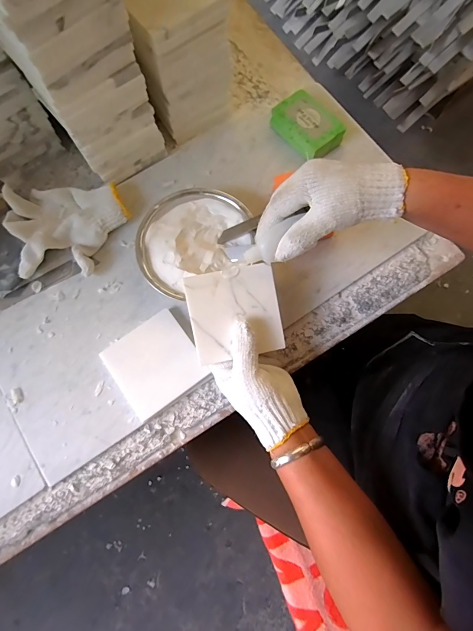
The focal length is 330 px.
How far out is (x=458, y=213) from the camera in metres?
0.32

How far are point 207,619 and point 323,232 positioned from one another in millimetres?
1278

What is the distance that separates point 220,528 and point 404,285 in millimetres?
1073

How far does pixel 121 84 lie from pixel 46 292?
26.6 centimetres

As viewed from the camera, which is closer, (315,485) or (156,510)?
(315,485)

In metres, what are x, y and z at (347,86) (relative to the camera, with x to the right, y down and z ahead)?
(0.496, -1.020, 1.491)

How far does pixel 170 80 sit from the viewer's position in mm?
407

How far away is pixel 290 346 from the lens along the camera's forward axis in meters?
0.43

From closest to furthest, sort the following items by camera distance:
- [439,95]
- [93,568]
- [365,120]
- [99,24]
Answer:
[99,24] < [93,568] < [439,95] < [365,120]

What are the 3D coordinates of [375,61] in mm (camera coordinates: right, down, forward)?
(550, -1007, 1324)

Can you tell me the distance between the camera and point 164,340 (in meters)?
0.42

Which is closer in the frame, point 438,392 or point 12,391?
point 438,392

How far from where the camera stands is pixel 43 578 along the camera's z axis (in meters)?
1.10

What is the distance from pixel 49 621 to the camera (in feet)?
3.51

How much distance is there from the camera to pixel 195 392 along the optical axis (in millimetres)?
416

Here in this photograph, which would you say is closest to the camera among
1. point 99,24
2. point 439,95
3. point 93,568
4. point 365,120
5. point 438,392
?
point 99,24

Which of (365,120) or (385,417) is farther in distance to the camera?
(365,120)

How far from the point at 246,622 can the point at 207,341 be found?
1.15 metres

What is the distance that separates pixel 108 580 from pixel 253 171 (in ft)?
4.33

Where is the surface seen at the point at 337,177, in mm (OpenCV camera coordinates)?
(93, -127, 309)

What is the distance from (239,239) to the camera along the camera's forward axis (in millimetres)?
429

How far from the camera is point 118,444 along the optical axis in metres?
0.40

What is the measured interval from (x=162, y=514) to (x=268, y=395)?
1.00m
